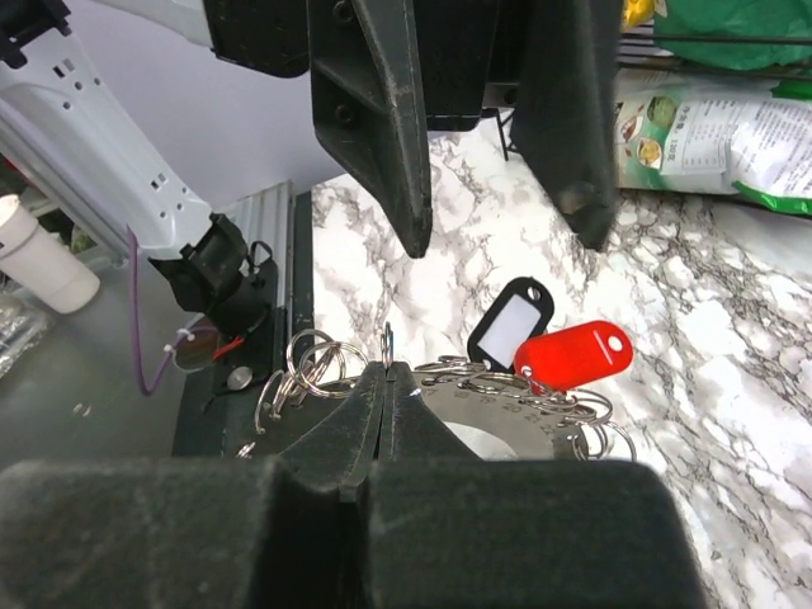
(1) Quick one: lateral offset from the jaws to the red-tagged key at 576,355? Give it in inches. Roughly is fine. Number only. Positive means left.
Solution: -3
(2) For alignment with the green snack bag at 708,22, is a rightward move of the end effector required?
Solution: Yes
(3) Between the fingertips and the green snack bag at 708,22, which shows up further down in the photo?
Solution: The fingertips
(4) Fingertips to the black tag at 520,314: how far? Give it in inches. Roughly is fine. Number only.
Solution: 3
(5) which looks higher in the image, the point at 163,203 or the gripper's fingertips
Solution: The point at 163,203
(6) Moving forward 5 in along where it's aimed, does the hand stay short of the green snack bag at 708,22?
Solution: Yes
